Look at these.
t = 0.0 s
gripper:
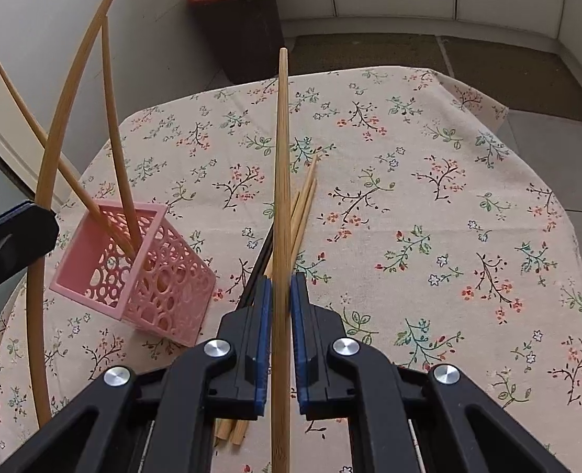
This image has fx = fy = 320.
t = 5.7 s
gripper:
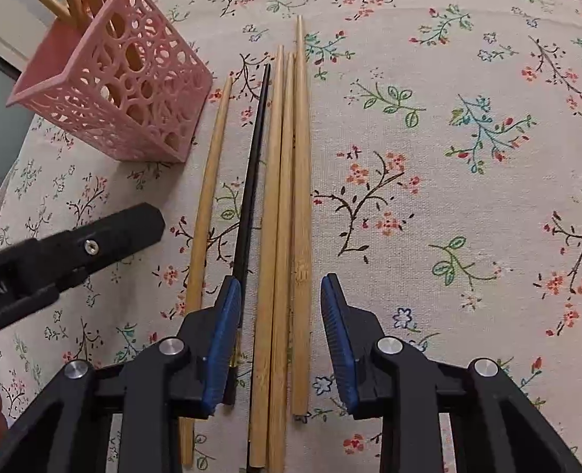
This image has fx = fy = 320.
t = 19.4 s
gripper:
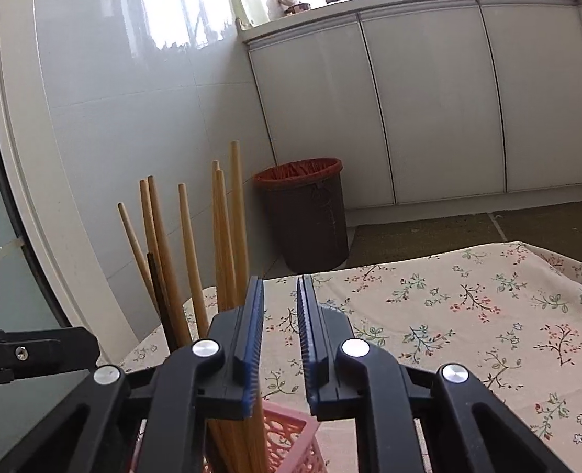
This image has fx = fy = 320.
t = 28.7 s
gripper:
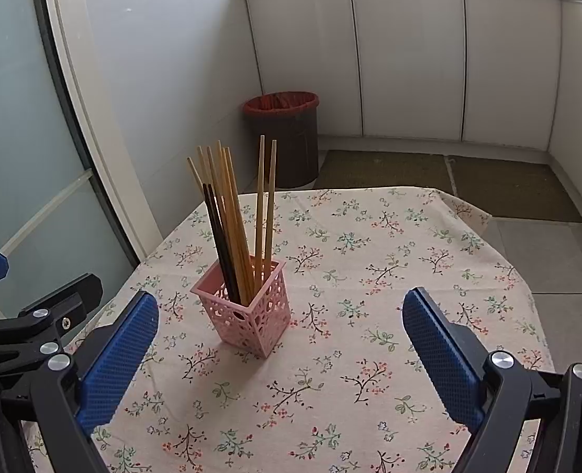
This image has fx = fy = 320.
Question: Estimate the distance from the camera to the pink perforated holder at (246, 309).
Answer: around 11.9 inches

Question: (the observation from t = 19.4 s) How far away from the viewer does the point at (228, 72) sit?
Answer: around 34.1 inches

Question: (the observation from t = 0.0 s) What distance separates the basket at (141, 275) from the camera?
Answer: around 7.0 inches

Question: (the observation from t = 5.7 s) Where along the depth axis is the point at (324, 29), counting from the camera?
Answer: around 7.1 inches

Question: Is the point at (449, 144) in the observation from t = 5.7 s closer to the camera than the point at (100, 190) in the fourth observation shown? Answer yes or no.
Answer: yes

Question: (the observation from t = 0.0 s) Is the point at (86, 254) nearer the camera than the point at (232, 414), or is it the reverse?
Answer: the point at (232, 414)

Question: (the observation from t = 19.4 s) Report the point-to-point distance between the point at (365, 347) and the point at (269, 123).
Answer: around 42.6 inches

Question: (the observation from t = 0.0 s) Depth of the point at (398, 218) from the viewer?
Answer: around 10.5 inches

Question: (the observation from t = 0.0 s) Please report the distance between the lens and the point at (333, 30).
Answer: around 36.6 inches

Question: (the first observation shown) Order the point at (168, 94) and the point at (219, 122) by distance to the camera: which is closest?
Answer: the point at (219, 122)

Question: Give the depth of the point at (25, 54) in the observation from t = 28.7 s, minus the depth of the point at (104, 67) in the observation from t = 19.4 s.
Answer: -7.7 inches

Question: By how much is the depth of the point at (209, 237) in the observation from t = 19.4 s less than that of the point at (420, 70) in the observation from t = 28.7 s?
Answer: 8.1 inches

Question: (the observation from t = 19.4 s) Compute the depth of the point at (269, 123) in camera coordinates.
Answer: around 42.2 inches

